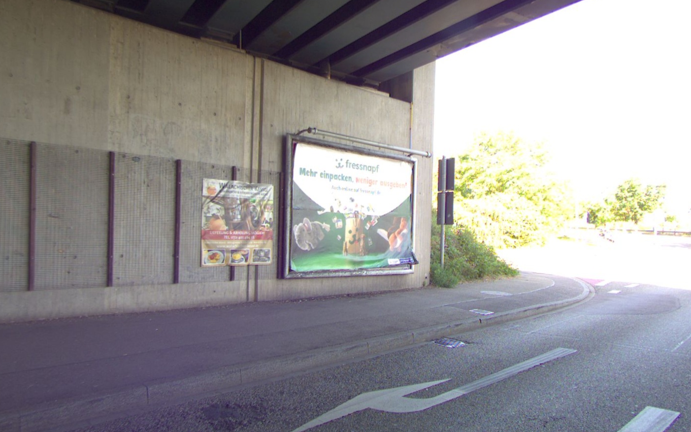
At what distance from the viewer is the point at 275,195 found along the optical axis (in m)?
9.45

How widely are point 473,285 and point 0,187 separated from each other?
10.4 m

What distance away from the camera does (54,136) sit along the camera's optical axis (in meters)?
6.91

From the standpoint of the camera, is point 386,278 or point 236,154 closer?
point 236,154

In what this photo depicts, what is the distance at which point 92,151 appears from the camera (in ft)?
23.7

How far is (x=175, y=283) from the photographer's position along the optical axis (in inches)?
316

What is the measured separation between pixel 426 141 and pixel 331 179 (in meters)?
3.47

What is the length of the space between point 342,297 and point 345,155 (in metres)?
2.91

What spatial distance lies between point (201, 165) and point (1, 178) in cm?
292

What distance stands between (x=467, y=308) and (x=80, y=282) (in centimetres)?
660

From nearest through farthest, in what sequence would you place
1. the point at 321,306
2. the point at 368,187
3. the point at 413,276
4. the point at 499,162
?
the point at 321,306 → the point at 368,187 → the point at 413,276 → the point at 499,162

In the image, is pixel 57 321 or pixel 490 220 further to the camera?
pixel 490 220

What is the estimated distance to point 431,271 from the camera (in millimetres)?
12673

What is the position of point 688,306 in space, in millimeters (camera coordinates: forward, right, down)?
(11275, 7738, 1976)

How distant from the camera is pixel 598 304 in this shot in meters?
11.6

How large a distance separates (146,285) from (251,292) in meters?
2.02

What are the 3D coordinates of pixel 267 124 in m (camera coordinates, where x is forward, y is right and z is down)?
(9.38, -1.49, -1.68)

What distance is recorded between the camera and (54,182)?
270 inches

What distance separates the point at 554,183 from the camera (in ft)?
179

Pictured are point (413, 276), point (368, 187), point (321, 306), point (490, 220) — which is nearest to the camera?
point (321, 306)

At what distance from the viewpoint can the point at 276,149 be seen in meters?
9.48

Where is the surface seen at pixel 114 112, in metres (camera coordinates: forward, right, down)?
(7.47, -3.56, -1.54)

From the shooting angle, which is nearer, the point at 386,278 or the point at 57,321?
the point at 57,321
